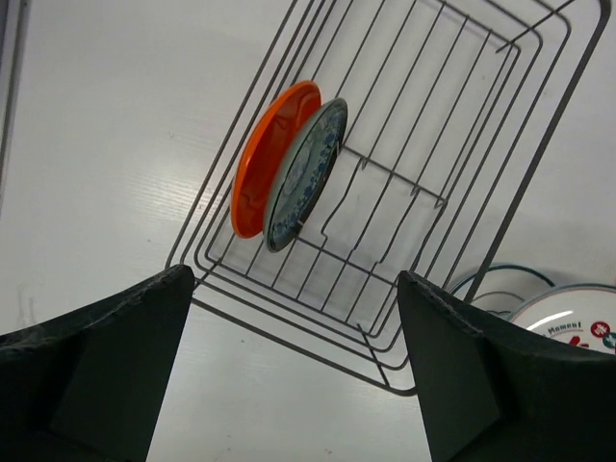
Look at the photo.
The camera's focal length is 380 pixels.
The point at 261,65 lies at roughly 39.9 cm from the camera.
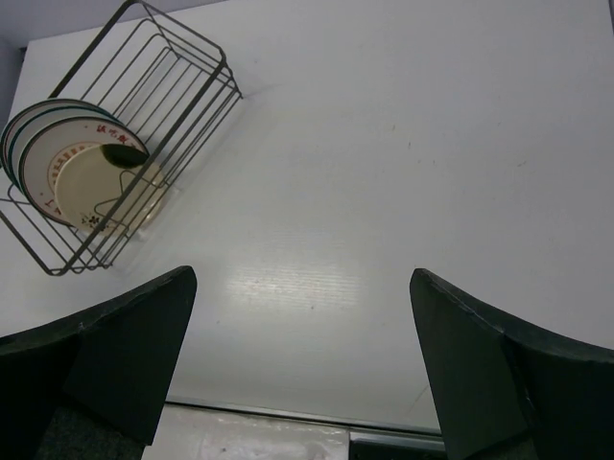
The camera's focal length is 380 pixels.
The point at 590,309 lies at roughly 42.8 cm from the camera.
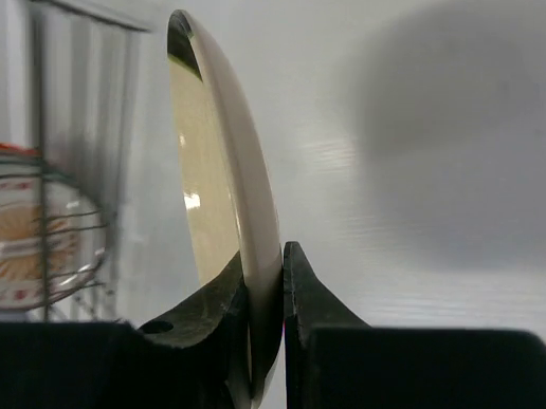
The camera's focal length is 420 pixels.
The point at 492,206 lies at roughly 23.7 cm from the camera.
